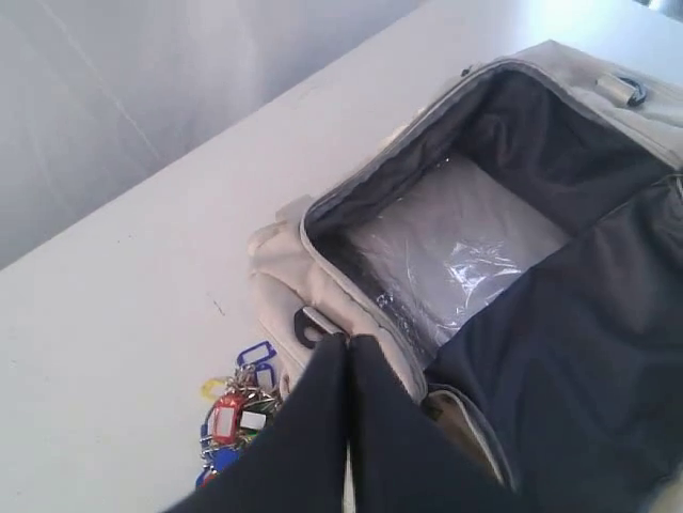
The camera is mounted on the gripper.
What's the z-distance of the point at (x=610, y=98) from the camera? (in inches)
19.4

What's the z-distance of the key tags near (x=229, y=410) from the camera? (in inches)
21.2

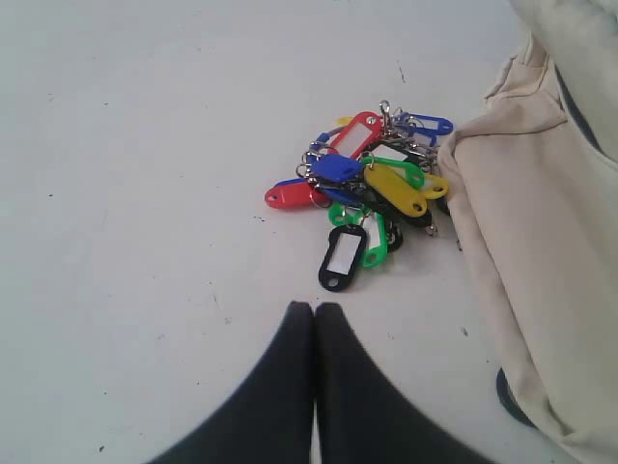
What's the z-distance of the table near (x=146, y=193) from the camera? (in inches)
12.9

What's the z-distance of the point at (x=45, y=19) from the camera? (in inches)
21.7

